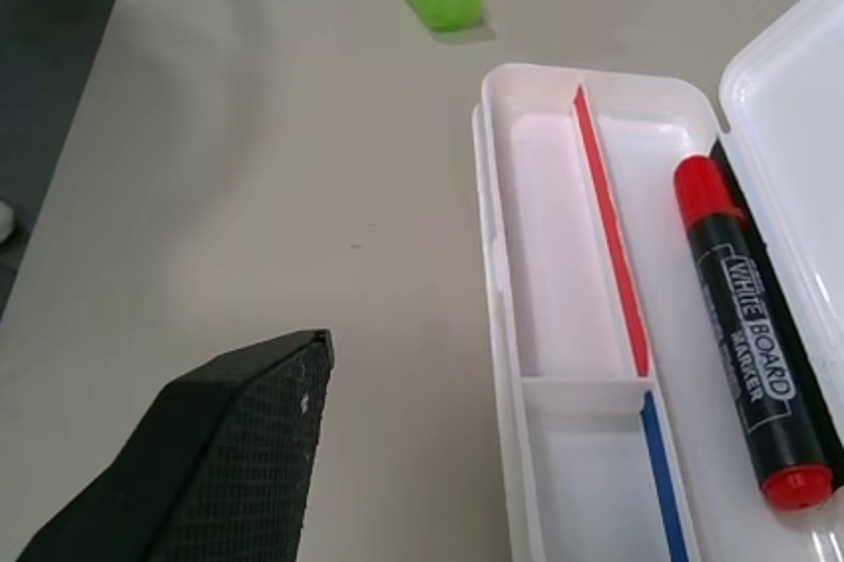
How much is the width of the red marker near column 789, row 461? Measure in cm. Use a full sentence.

The true width of the red marker near column 789, row 461 is 1.6 cm.

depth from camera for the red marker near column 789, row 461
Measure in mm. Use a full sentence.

Looking through the camera, the red marker near column 789, row 461 is about 202 mm away.

